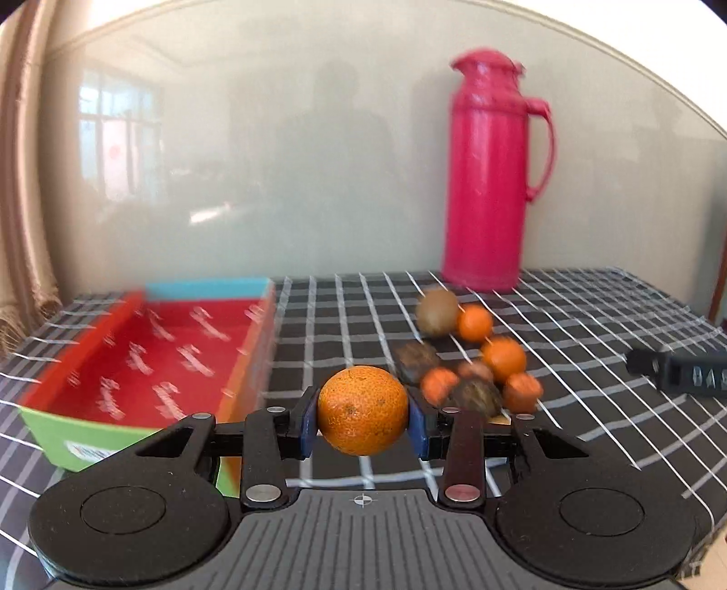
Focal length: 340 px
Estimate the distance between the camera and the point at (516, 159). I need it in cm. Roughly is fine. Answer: 42
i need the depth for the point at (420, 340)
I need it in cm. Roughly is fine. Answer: 36
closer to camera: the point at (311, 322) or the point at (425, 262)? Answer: point at (311, 322)
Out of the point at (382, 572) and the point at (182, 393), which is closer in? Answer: point at (382, 572)
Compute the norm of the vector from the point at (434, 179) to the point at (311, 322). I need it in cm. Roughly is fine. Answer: 33
